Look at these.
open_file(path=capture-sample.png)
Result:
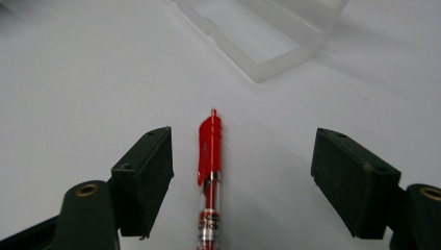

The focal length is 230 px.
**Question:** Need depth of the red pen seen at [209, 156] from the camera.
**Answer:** By my estimate, the red pen seen at [209, 156] is 5.6 inches from the camera.

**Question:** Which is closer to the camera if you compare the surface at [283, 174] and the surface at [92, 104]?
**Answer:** Depth-wise, of the surface at [283, 174] and the surface at [92, 104], the nearer is the surface at [283, 174].

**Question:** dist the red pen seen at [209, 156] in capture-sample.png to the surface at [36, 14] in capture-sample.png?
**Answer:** A straight line from the red pen seen at [209, 156] in capture-sample.png to the surface at [36, 14] in capture-sample.png would be 14.2 inches long.

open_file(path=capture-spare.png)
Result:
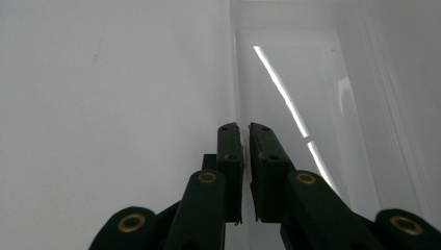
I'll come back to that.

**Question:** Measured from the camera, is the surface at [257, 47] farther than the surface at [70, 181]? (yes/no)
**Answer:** yes

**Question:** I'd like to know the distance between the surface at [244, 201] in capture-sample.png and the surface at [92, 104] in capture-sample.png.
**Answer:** Measured point to point, the surface at [244, 201] in capture-sample.png and the surface at [92, 104] in capture-sample.png are 6.1 inches apart.

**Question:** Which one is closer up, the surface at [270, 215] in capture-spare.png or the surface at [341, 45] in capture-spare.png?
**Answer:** Between the surface at [270, 215] in capture-spare.png and the surface at [341, 45] in capture-spare.png, the one more in the foreground is the surface at [270, 215] in capture-spare.png.

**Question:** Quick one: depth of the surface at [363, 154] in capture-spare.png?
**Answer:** The estimated depth of the surface at [363, 154] in capture-spare.png from the camera is 3.9 inches.

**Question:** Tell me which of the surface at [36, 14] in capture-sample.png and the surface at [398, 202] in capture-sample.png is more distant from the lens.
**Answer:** Checking the surface at [36, 14] in capture-sample.png against the surface at [398, 202] in capture-sample.png, the farther from the camera turns out to be the surface at [36, 14] in capture-sample.png.

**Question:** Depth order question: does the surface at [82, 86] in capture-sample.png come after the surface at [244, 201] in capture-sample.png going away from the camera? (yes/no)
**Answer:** yes

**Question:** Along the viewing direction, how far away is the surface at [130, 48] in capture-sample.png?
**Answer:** The estimated depth of the surface at [130, 48] in capture-sample.png from the camera is 9.6 inches.

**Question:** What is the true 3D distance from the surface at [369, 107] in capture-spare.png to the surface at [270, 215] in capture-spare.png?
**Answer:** The distance from the surface at [369, 107] in capture-spare.png to the surface at [270, 215] in capture-spare.png is 3.1 inches.

